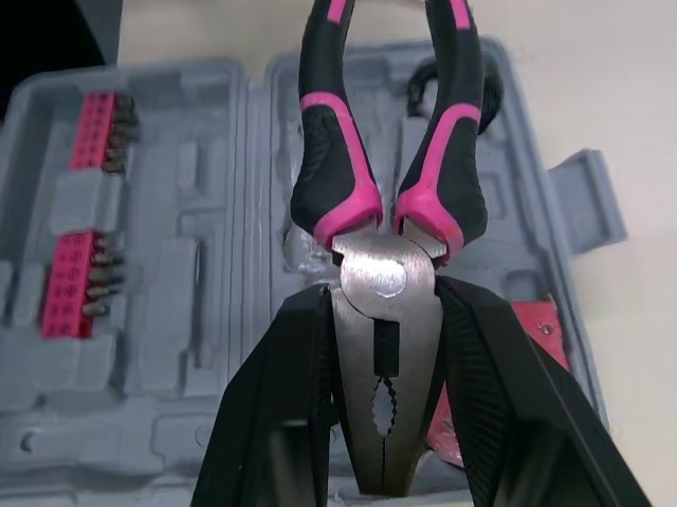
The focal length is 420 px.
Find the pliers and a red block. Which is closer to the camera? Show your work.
Pliers: pixel (386, 303), depth ~ 8.3 cm
Red block: pixel (65, 319), depth ~ 17.8 cm
Comparison: 8.3 < 17.8
Closer: pliers
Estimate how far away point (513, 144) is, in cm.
19.3
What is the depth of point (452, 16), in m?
0.098
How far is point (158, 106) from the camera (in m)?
0.225
